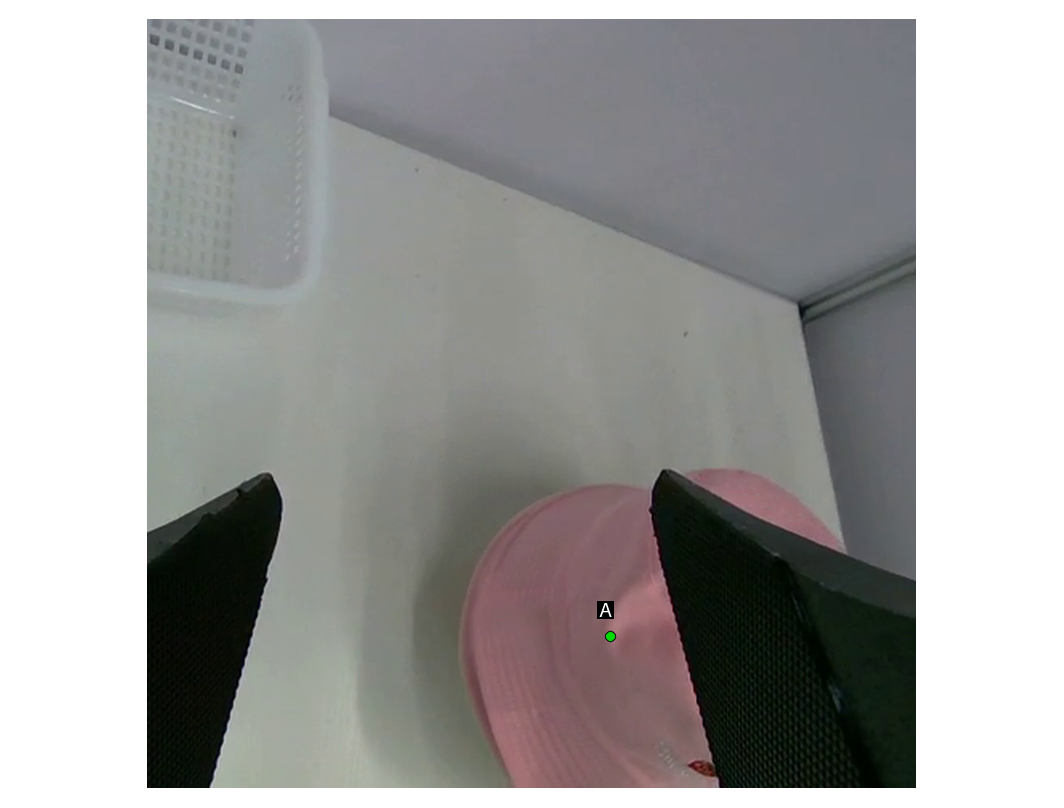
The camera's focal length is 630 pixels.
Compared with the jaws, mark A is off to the right.
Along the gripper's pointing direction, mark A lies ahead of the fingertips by four centimetres.
